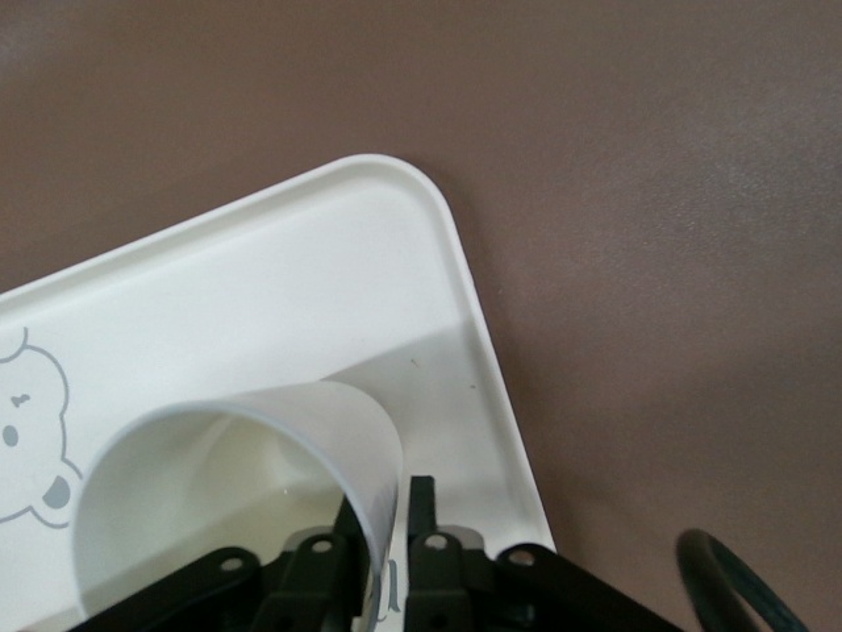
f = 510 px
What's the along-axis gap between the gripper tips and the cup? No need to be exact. 1 inch
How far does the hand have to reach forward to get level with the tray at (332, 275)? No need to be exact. 2 inches
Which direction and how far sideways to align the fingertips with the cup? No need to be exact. 2 inches left
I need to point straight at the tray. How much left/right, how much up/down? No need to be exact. 1 inch left, 3 inches up
